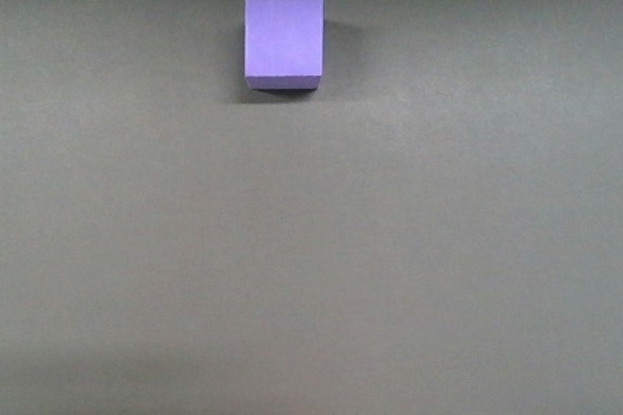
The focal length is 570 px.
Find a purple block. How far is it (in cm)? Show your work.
Location: (283, 24)
Endpoints: (245, 42), (322, 42)
Size in pixels = 322 − 245 = 77 px
Physical size ≈ 6.2 cm
Distance from the camera = focal length × physical size ÷ size in pixels = 570 × 6.2 ÷ 77 = 45.9 cm
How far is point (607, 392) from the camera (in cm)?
52.6
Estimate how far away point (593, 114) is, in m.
0.49
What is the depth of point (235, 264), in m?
0.53
